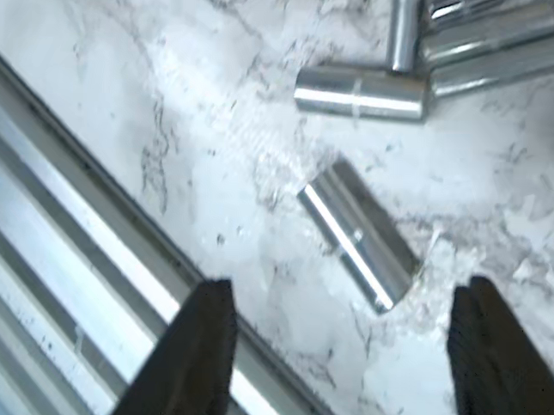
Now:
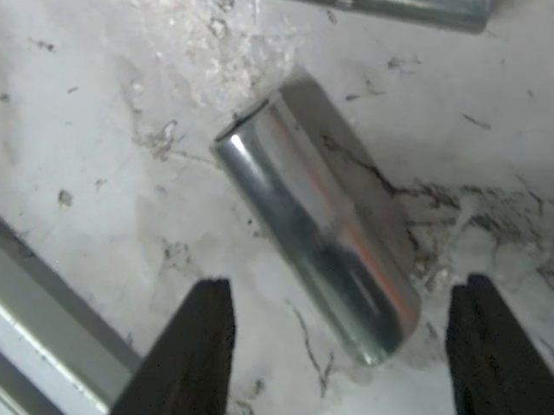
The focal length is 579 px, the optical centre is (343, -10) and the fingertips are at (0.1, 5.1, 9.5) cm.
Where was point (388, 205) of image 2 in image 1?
[393, 230]
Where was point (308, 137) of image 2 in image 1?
[348, 193]
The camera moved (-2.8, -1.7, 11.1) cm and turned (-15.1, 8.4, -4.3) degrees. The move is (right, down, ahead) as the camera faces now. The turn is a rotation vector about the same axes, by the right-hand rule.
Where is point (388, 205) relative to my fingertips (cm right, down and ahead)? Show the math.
Match in image 1: (393, 230)
Lens distortion: small, but non-square pixels can throw off triangulation
Depth by eye ≈ 11.9 cm
Right of the camera ≈ 0.9 cm
Down from the camera ≈ 4.1 cm
Offset = (right, down, depth) - fingertips = (0.9, 4.1, 11.9) - (0.1, 5.1, 9.5) = (0.8, -1.0, 2.4) cm
Between the fingers? no
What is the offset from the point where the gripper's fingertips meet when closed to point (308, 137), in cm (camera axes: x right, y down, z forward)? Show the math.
Match in image 1: (348, 193)
Lens distortion: small, but non-square pixels can throw off triangulation
Depth by eye ≈ 11.2 cm
Right of the camera = (x - centre x) × depth / focal length = (308 - 343) × 11.2 / 579 = -0.7 cm
Down from the camera = (y - centre y) × depth / focal length = (137 - (-10)) × 11.2 / 579 = 2.8 cm
Offset = (right, down, depth) - fingertips = (-0.7, 2.8, 11.2) - (0.1, 5.1, 9.5) = (-0.8, -2.3, 1.7) cm
Between the fingers? no
